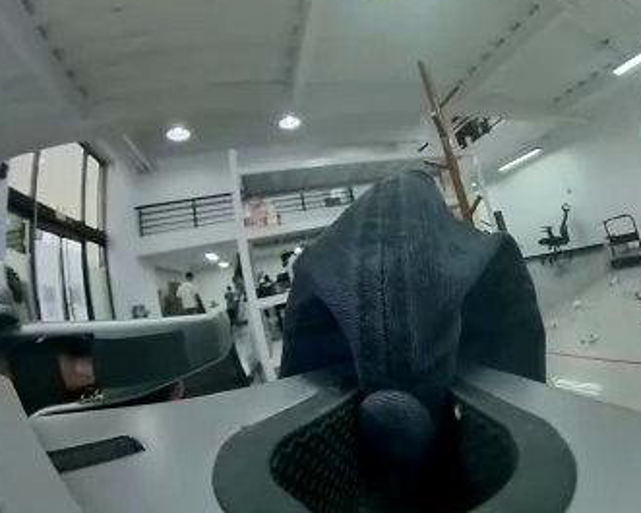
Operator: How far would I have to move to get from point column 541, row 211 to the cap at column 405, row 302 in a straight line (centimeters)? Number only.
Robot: 604.7
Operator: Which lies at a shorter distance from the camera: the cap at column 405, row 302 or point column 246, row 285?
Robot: cap at column 405, row 302
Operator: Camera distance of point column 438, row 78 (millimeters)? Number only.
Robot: 2642
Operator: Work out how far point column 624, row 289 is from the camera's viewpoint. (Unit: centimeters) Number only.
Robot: 226.9
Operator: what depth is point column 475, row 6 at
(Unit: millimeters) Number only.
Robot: 1604
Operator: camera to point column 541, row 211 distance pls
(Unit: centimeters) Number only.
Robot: 445.6
